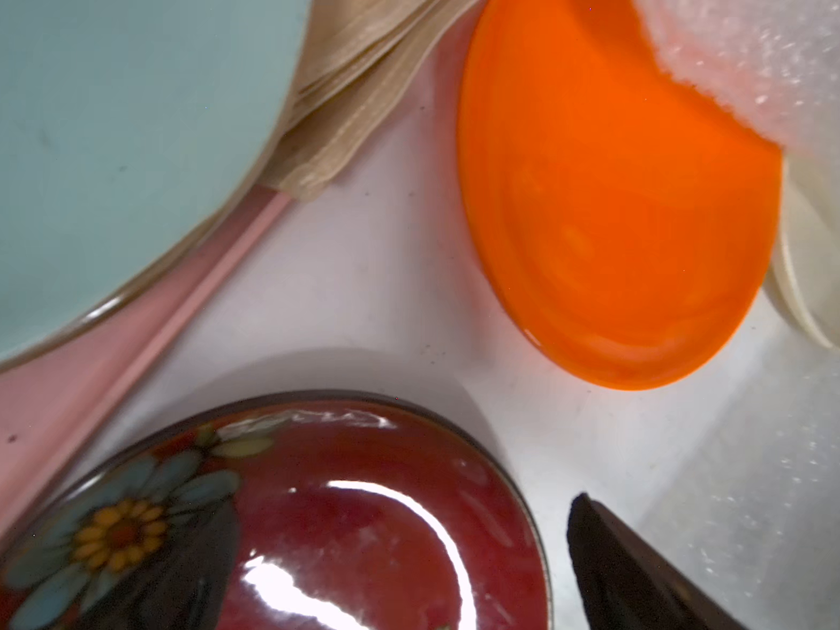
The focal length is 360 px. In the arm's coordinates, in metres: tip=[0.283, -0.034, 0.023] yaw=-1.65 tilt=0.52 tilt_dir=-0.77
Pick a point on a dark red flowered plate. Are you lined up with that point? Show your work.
Dark red flowered plate: pixel (361, 529)
Spot straight below the gripper: (385, 492)
Error right in the picture ≈ -0.007 m
Error up in the picture ≈ -0.010 m
Picture right, in the arm's axes = (cos(yaw), sin(yaw)) = (cos(-1.65), sin(-1.65)) = (-0.079, -0.997)
Picture up, in the arm's axes = (-sin(yaw), cos(yaw)) = (0.997, -0.079)
Move = error right × picture right + error up × picture up = -0.007 × (-0.079, -0.997) + (-0.010) × (0.997, -0.079) = (-0.009, 0.008) m
Target = tip + move = (0.283, -0.034) + (-0.009, 0.008) = (0.274, -0.026) m
Length of the move = √((-0.009)² + 0.008²) = 0.012 m
Lined up (within 0.02 m)? 0.012 < 0.02, so yes
